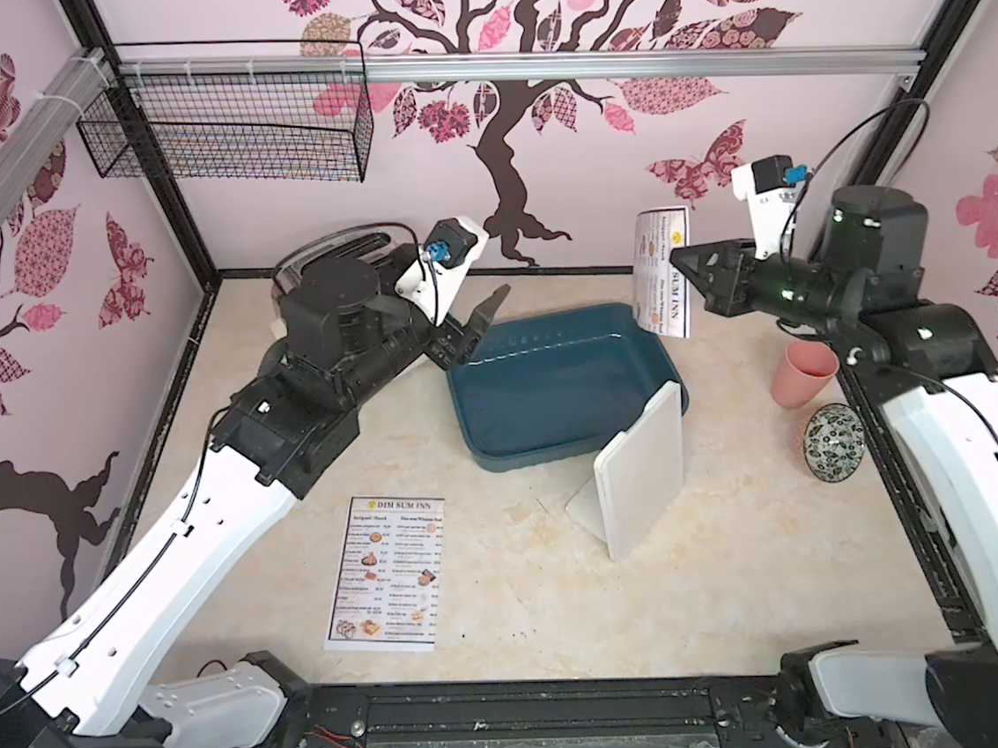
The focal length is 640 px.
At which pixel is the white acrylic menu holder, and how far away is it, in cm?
(645, 461), 89.1 cm
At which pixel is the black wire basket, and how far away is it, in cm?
(306, 125), 81.7 cm
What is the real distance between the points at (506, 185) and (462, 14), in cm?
31.5
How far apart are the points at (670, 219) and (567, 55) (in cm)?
41.2
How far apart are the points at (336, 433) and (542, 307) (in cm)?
73.3
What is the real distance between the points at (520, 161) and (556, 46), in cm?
21.7
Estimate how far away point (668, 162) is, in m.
1.125
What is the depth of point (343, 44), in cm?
93.3
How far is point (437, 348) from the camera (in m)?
0.588
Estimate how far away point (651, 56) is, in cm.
96.3
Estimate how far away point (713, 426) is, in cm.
101.4
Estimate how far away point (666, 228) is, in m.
0.689
